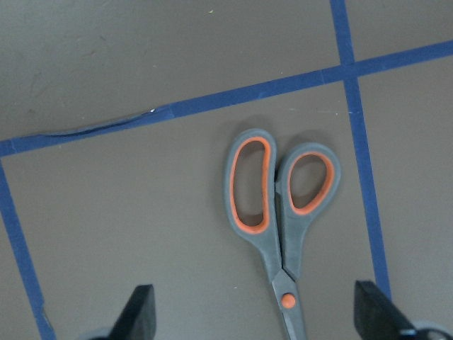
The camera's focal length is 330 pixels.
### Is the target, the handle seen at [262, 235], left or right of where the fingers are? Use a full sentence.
Measured against the claw, the handle seen at [262, 235] lies right.

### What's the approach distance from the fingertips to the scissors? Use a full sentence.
The fingertips would draw even with the scissors after a forward move of 2.5 inches.

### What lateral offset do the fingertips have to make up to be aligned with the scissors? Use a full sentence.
The side offset from the fingertips to the scissors works out to 0.9 inches to the right.

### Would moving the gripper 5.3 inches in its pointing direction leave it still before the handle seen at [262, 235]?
no

